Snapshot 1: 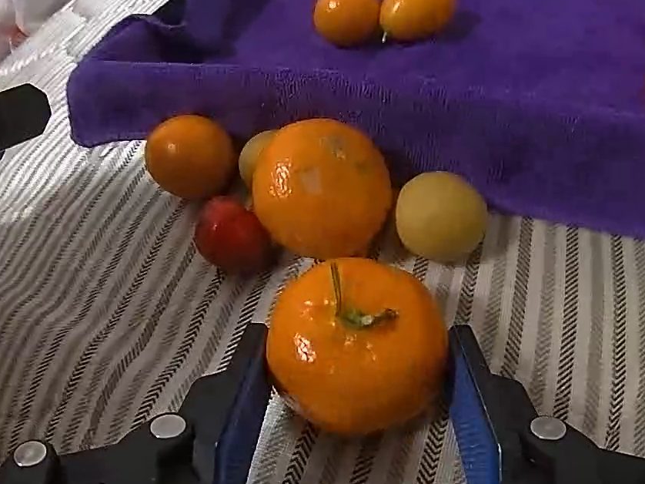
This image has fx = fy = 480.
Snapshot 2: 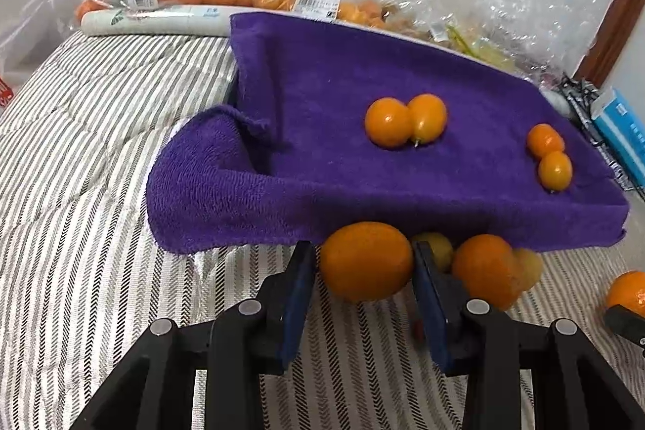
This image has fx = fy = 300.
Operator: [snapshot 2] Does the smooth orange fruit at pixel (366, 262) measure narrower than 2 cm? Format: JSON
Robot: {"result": false}
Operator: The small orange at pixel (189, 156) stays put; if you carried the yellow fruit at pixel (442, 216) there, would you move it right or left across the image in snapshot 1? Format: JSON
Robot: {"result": "left"}
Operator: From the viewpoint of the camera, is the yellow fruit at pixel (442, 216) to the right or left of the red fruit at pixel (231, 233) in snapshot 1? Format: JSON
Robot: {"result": "right"}
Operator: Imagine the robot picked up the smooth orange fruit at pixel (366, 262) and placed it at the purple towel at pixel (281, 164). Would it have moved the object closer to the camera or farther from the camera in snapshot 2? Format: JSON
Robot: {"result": "farther"}
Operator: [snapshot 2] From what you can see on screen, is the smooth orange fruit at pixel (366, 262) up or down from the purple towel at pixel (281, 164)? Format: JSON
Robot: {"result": "down"}
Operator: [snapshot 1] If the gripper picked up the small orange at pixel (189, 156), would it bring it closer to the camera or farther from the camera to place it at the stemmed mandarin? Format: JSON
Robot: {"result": "closer"}
